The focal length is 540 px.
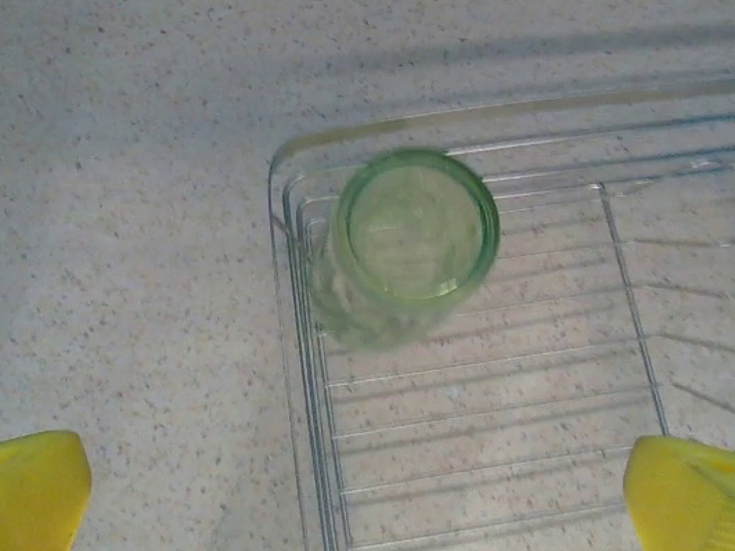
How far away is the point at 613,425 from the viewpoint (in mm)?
347

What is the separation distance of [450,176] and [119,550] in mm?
286

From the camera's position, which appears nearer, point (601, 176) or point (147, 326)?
point (147, 326)

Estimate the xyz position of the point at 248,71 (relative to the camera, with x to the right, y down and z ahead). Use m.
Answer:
(-0.085, -0.146, 0.378)

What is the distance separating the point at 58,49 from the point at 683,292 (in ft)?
1.531

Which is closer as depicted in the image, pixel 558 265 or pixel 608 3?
pixel 558 265

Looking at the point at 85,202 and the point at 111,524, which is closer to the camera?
the point at 111,524

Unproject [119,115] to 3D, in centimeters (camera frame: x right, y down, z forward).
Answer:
(-17.2, -11.1, 36.3)

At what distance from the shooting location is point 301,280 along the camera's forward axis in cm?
35.0

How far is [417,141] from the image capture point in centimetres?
37.7

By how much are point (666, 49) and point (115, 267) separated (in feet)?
1.405

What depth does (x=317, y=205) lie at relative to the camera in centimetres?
36.1

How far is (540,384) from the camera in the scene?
34.9 cm

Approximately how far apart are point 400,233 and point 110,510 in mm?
255

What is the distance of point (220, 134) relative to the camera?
1.203 feet

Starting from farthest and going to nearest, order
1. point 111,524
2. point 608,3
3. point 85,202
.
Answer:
point 608,3 → point 85,202 → point 111,524

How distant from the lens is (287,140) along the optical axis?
0.370 metres

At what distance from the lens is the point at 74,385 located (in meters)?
0.325

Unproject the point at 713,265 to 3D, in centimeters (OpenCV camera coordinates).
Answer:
(23.7, -0.7, 37.6)

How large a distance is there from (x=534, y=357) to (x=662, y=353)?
86mm

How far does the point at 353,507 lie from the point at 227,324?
13.5 centimetres

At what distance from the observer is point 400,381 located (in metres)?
0.342

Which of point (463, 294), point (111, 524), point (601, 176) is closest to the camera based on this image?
point (463, 294)
